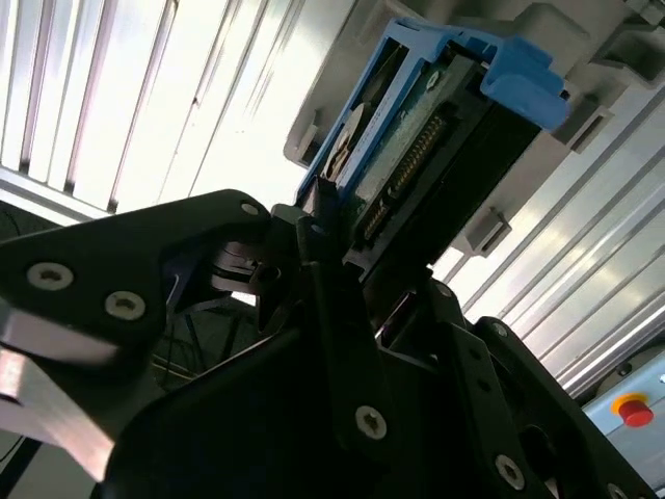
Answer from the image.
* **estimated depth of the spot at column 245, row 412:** 65 mm
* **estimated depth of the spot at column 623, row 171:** 354 mm
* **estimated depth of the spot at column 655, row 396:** 440 mm
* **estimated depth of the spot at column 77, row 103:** 334 mm
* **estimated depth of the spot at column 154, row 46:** 311 mm
